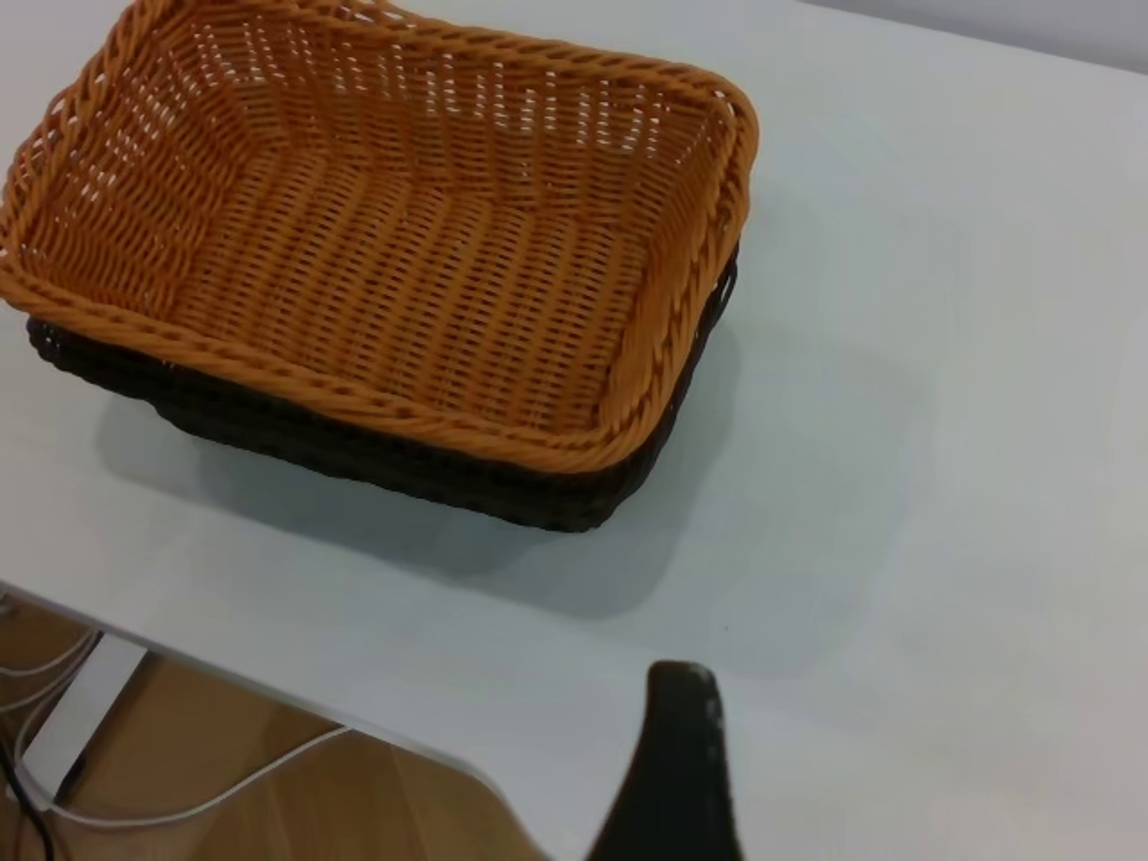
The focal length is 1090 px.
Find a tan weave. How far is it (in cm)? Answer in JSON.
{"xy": [372, 214], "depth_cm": 58.2}
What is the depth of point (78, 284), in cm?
51.4
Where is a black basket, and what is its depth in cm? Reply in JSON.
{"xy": [221, 411], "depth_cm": 48.2}
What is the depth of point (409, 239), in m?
0.57
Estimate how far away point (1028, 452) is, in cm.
54.5
